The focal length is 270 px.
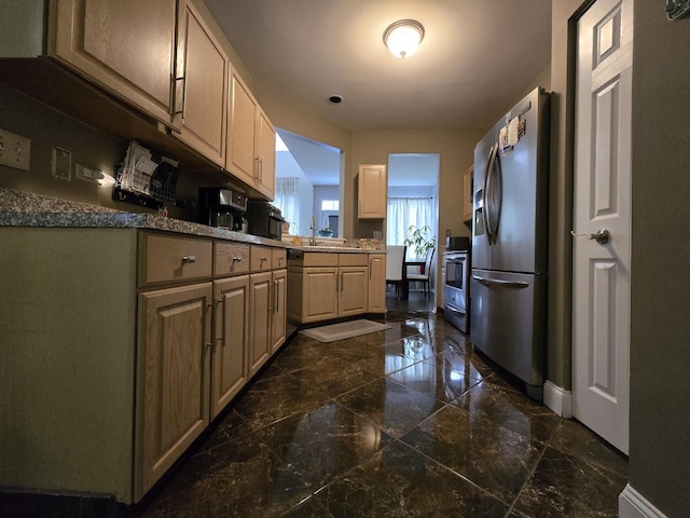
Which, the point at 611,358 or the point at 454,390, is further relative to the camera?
the point at 454,390

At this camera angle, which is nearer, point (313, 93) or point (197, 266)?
point (197, 266)

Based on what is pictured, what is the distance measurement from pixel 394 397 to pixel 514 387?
0.76 meters

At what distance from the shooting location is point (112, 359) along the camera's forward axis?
27.7 inches

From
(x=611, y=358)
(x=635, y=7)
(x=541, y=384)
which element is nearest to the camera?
(x=635, y=7)

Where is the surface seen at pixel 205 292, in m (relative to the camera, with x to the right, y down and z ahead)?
(-0.53, 0.13, 1.00)

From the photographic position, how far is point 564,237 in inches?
52.7

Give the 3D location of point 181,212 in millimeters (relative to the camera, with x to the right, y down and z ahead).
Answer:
(-1095, -314, 1784)

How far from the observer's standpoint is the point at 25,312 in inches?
28.1

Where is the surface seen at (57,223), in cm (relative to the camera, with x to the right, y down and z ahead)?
(-76, -9, 71)

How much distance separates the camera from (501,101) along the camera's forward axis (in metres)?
3.20

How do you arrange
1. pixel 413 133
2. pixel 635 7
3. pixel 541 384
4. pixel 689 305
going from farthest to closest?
1. pixel 413 133
2. pixel 541 384
3. pixel 635 7
4. pixel 689 305

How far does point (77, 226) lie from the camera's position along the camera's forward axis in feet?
2.31

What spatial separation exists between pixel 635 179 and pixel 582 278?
0.66 meters

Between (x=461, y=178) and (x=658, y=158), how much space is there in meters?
3.42

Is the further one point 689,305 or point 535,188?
point 535,188

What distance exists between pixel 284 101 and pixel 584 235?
3303mm

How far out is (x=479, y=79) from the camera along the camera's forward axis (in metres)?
2.79

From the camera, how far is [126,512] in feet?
2.37

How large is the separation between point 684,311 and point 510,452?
0.76 metres

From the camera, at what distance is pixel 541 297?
1446mm

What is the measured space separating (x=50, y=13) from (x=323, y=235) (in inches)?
130

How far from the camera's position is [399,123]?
3.76m
